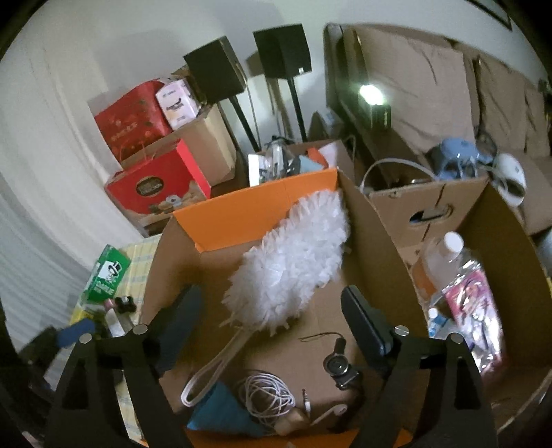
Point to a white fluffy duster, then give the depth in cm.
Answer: x=290, y=262, 21 cm
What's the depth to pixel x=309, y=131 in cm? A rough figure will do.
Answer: 100 cm
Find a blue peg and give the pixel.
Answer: No blue peg visible
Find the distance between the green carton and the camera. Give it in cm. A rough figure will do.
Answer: 32 cm
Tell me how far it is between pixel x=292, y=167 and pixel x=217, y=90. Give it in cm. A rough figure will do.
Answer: 37 cm
